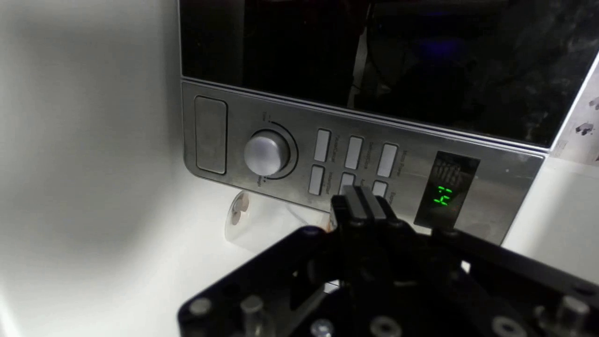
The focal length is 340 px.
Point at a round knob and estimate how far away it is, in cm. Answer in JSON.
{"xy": [266, 152], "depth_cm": 23.7}
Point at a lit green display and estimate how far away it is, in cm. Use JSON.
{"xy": [442, 194], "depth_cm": 21.4}
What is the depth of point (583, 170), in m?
0.637
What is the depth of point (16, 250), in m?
0.175
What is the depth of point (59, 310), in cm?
21.1
